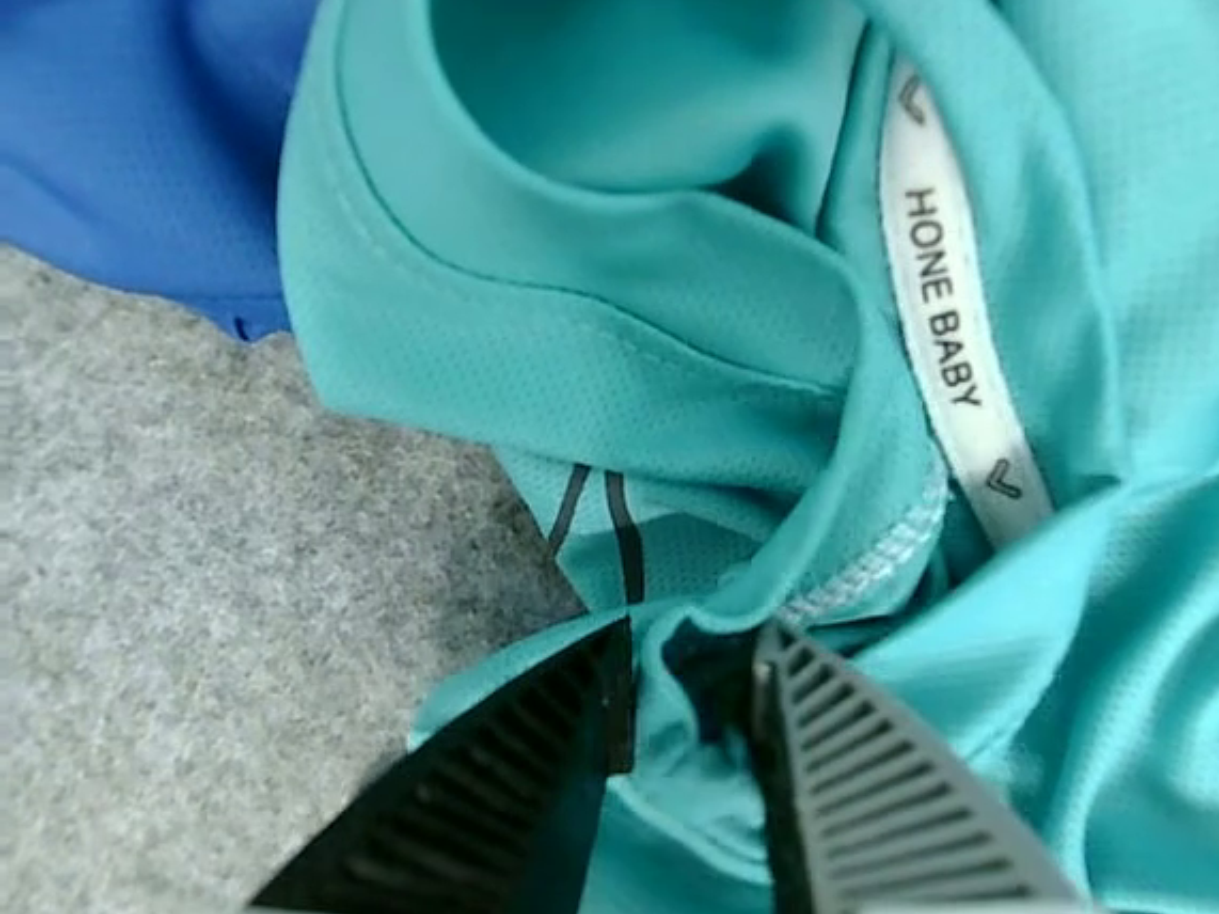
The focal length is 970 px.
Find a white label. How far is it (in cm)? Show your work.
Position in the image: (951, 312)
Edge pixels: (888, 87), (1009, 541)
Span in pixels = √((1009 − 888)² + (541 − 87)²) = 470 px
Actual span ≈ 6.0 cm
Distance from the camera = focal length × actual span / span in pixels = 970 × 6.0 / 470 = 12.4 cm
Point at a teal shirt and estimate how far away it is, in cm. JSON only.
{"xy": [1066, 678], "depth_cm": 13.6}
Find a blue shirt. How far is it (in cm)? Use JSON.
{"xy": [131, 139], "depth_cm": 12.1}
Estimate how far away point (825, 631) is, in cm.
13.1
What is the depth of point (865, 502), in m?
0.123
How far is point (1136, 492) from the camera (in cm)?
12.9
